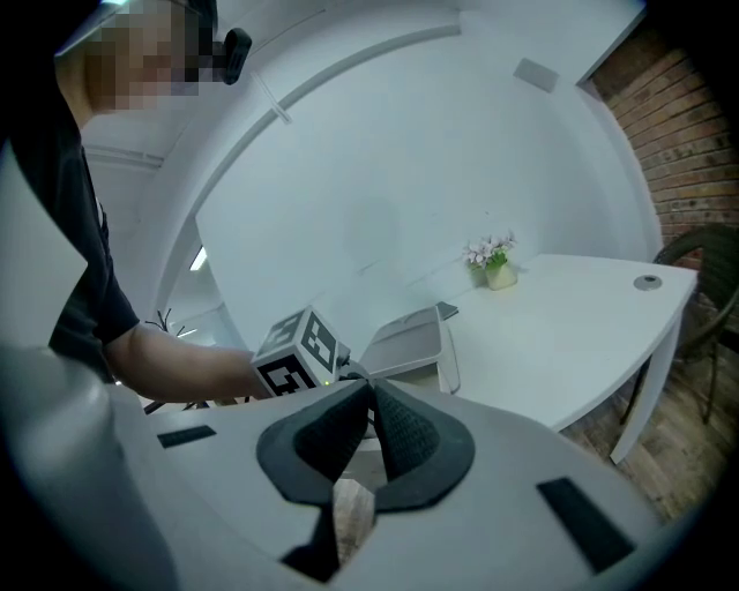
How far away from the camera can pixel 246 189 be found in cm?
80.8

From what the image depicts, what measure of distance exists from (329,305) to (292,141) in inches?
35.27

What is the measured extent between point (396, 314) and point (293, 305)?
0.537 meters

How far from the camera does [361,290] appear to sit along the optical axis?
0.777 metres

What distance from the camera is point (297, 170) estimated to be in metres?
0.725

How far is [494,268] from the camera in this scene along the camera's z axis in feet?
1.644

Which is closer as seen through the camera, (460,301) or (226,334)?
(460,301)

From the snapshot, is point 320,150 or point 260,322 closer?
point 320,150

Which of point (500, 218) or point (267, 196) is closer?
point (500, 218)

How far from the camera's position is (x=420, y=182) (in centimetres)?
62.9

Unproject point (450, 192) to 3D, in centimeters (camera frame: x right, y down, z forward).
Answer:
(32.6, -41.3, 61.0)

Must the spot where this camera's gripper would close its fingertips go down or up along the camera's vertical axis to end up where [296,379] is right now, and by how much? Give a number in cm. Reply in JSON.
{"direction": "down", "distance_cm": 2.8}

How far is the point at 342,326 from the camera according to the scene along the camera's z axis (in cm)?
83.8

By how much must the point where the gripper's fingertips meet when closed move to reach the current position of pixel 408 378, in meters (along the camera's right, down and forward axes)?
(0.076, 0.101, 0.191)

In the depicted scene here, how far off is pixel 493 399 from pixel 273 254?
1022 millimetres

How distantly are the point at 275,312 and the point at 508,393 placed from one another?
1040 mm

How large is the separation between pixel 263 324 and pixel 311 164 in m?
0.933

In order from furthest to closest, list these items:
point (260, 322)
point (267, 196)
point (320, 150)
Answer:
point (260, 322), point (267, 196), point (320, 150)

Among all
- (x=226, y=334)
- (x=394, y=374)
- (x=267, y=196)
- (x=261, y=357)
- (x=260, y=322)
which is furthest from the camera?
(x=226, y=334)

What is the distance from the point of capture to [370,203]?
0.692 metres

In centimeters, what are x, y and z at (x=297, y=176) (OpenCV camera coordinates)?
(-36.3, -58.7, 73.1)

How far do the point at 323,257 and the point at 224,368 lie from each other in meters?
0.669

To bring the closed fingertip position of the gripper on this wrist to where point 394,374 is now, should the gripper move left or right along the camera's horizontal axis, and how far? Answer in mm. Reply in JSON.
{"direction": "right", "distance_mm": 50}

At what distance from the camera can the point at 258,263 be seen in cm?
88.2

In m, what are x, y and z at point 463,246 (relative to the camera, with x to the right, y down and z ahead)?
(0.377, -0.193, 0.643)

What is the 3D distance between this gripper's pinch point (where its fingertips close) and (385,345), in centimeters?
31.0

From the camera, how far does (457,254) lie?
65.4 cm
